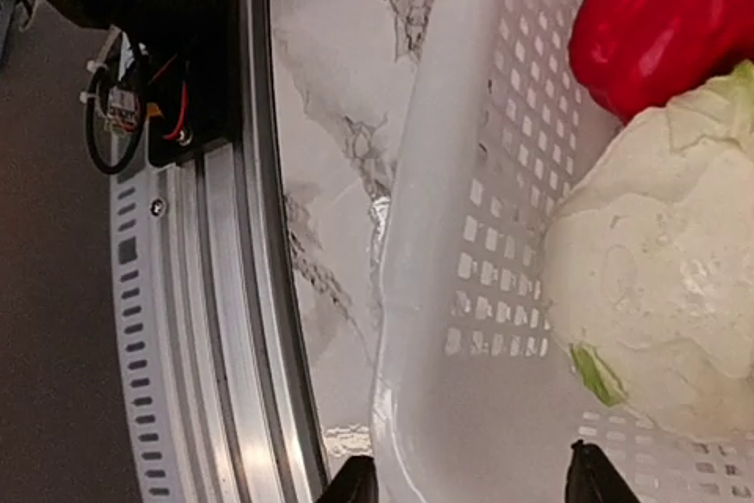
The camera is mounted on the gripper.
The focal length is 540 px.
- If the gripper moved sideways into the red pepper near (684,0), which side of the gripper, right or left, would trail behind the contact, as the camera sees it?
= left
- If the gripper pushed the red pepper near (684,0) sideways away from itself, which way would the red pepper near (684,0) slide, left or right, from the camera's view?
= right
